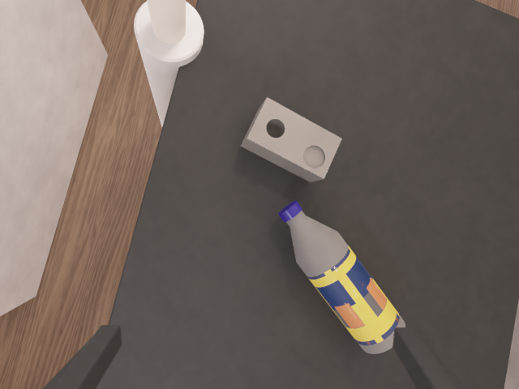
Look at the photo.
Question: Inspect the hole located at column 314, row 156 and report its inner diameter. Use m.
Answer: 0.030

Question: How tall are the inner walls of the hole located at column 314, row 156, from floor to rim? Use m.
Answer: 0.005

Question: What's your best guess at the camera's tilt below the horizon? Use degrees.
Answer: 78

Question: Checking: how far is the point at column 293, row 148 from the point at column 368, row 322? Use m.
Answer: 0.244

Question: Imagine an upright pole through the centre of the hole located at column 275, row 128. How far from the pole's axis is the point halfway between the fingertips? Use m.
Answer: 0.173

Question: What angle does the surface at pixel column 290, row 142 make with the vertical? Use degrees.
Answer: 90

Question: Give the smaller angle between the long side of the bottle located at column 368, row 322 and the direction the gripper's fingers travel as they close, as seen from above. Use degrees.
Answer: 52

